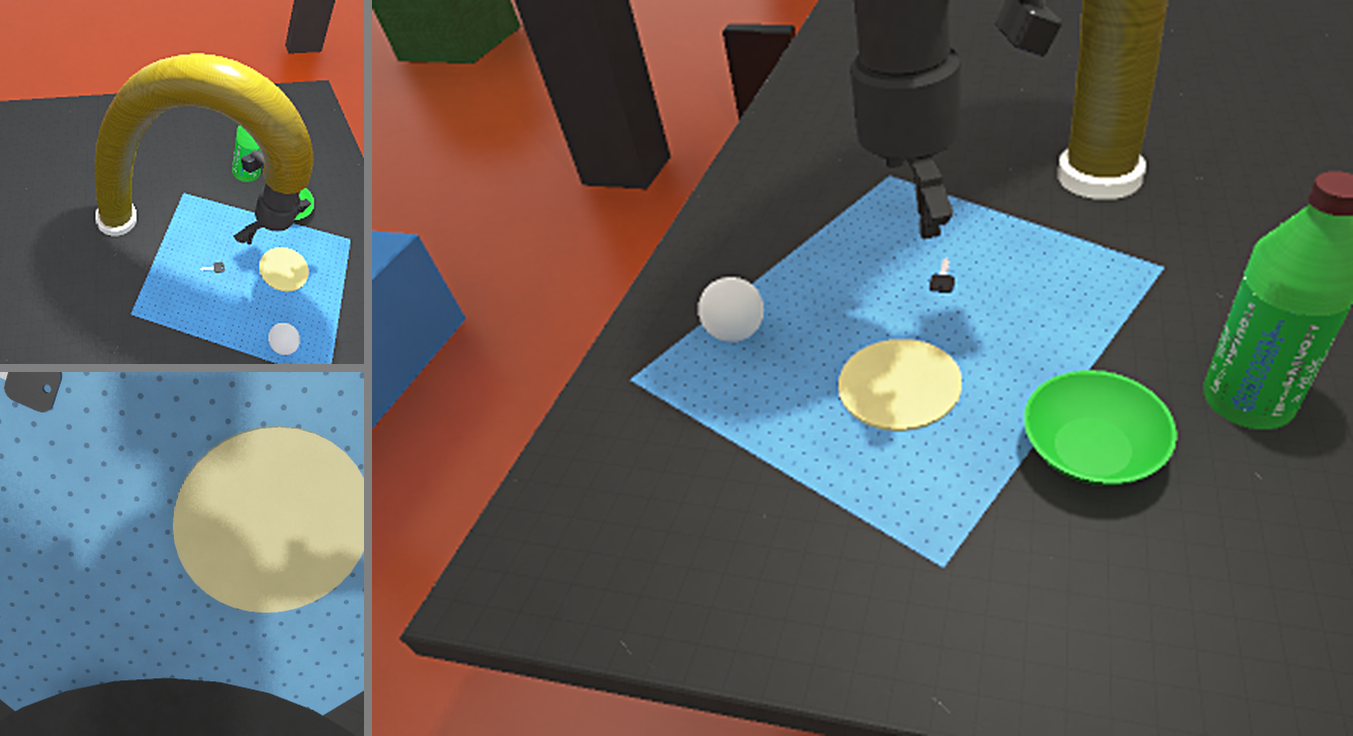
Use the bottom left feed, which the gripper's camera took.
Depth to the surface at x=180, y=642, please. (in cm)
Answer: 29.8
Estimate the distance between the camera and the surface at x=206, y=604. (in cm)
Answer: 28.8
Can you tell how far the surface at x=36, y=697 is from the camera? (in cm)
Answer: 31.7
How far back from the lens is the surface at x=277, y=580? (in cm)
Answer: 27.6
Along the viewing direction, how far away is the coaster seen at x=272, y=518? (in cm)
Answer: 26.1
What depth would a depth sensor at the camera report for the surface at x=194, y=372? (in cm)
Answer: 23.7
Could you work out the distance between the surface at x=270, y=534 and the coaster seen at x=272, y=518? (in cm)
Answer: 0.8
